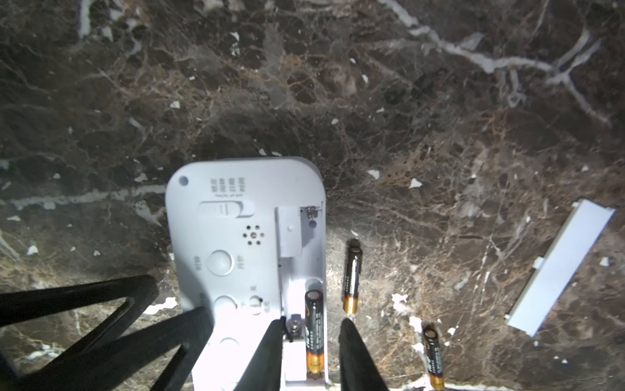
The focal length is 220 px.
(1) Find the left/right offset of the battery near <354, 253> relative to the tips of the gripper. Answer in cm.
Solution: right: 2.9
(2) Is the battery near <354, 253> still farther away than 3cm along the line the tool tip is pointing? Reply YES or NO.
Solution: YES
